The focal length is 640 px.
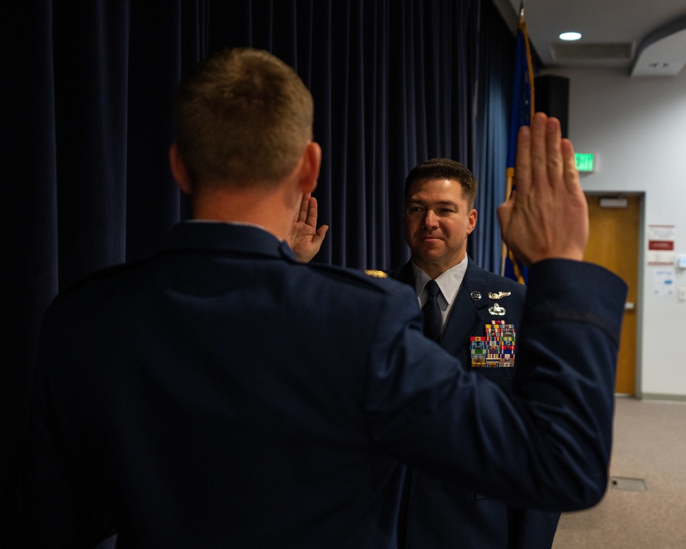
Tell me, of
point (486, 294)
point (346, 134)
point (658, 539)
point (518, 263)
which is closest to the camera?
point (486, 294)

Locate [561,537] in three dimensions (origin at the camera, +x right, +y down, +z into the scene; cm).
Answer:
(129, 155, 379)

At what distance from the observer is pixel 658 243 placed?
720cm

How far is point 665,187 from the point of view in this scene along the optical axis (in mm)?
7227

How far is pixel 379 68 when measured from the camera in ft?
10.5

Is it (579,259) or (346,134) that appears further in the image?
(346,134)

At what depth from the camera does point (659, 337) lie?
7.27 meters

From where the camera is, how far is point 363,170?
2926 millimetres

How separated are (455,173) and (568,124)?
558 centimetres

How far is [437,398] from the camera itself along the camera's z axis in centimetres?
68

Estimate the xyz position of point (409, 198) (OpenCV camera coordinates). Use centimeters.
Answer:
(23, -26, 224)

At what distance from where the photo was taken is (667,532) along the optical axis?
381 cm

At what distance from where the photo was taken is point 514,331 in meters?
1.85

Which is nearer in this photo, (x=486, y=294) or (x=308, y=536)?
(x=308, y=536)

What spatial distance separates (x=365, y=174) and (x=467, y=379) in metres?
2.43

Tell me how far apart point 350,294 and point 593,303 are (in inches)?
11.0

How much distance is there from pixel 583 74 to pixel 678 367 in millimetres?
3496

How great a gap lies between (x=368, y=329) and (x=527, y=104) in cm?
437

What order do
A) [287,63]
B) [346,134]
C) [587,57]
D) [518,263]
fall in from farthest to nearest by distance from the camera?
[587,57]
[518,263]
[346,134]
[287,63]

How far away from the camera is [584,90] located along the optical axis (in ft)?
24.2

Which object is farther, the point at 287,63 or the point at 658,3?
the point at 658,3

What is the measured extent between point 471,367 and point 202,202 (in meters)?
1.17

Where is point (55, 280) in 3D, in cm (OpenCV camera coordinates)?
(-53, 1, 119)
